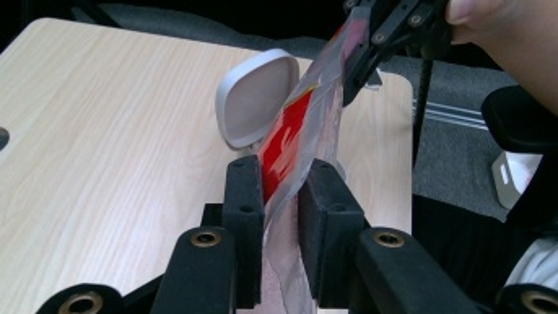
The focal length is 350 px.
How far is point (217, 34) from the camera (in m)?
1.517
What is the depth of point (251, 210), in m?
0.083
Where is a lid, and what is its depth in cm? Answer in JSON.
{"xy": [256, 85], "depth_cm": 26.0}
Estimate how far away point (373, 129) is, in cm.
45.0
